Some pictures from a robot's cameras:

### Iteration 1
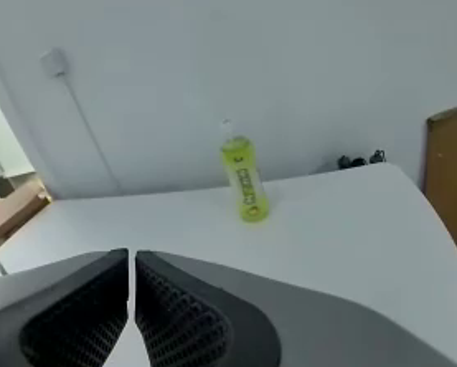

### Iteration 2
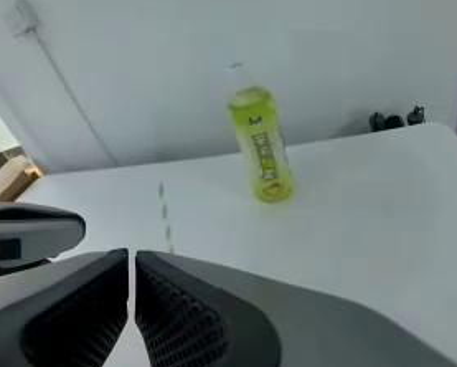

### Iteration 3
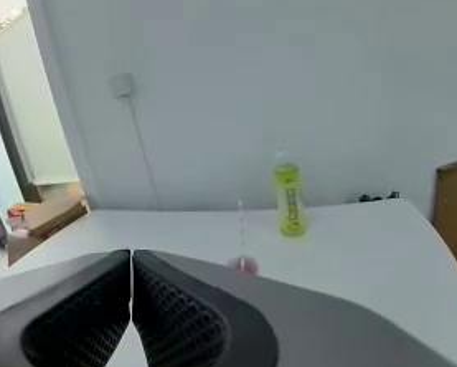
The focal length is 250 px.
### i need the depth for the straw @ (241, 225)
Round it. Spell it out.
seventy-five centimetres

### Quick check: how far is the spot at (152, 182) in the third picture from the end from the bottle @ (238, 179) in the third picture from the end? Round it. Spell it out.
forty-three centimetres

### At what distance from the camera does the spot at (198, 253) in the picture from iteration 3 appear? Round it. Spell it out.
sixty-six centimetres

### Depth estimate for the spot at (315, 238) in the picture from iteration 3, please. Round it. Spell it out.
sixty-four centimetres

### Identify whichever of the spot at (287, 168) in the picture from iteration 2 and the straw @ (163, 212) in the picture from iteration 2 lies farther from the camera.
the straw @ (163, 212) in the picture from iteration 2

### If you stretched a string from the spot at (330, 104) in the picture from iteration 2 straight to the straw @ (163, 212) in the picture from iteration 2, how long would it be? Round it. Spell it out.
forty-three centimetres

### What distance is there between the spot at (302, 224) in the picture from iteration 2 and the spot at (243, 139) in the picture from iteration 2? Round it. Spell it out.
fifteen centimetres

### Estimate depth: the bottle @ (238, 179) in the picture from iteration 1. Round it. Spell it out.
forty-eight centimetres

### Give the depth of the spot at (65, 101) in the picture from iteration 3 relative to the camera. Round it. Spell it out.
eighty-three centimetres

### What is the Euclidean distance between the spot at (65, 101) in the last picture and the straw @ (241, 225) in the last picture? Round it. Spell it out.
eighty-two centimetres

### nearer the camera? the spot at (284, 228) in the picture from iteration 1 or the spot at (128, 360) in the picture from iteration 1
the spot at (128, 360) in the picture from iteration 1

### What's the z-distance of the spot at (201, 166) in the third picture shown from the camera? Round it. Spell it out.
eighty-nine centimetres

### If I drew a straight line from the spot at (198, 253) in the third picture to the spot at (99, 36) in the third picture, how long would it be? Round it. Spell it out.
eighty centimetres

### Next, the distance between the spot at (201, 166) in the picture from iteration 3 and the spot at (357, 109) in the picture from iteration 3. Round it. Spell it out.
fifty-three centimetres

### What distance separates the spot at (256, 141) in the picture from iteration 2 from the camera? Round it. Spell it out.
thirty-four centimetres

